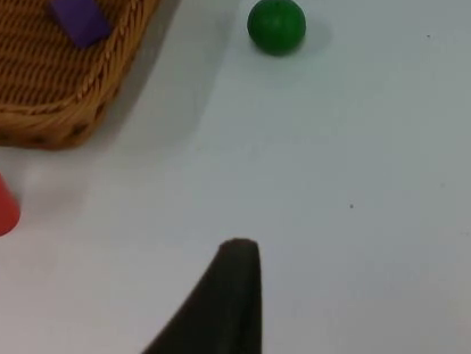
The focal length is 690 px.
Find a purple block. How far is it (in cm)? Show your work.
Location: (76, 11)
Opposite edges: (63, 28), (98, 6)
Apparent size = √((98 − 63)² + (28 − 6)²) = 41 px
Actual size ≈ 3.0 cm
Distance = focal length × actual size ÷ apparent size = 690 × 3.0 ÷ 41 = 50.5 cm
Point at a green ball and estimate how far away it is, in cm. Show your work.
Location: (275, 23)
Opposite edges: (247, 26), (305, 26)
Apparent size = 305 − 247 = 58 px
Actual size ≈ 4.4 cm
Distance = focal length × actual size ÷ apparent size = 690 × 4.4 ÷ 58 = 52.3 cm
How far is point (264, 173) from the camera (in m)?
0.463
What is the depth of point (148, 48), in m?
0.543
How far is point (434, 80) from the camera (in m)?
0.517
